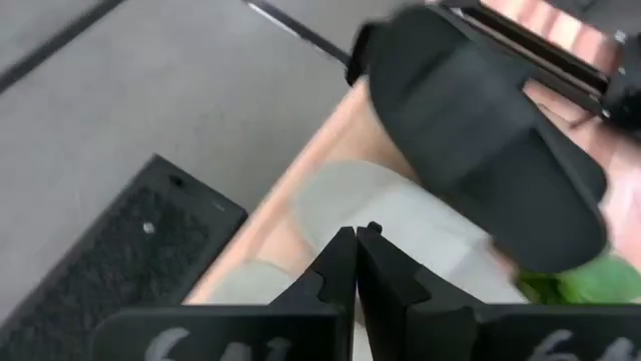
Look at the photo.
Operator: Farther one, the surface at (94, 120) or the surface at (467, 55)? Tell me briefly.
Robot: the surface at (94, 120)
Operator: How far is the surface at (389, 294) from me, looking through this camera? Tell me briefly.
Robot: Close to 0.068 meters.
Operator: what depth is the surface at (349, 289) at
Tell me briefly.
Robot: Somewhere near 0.065 meters.
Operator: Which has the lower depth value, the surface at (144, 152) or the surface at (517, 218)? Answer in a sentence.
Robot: The surface at (517, 218) is nearer the lens.
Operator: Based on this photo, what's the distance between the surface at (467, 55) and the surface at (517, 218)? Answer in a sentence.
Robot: The distance is about 0.124 meters.
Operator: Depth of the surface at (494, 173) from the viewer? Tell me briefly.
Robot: Roughly 0.234 meters from the viewpoint.
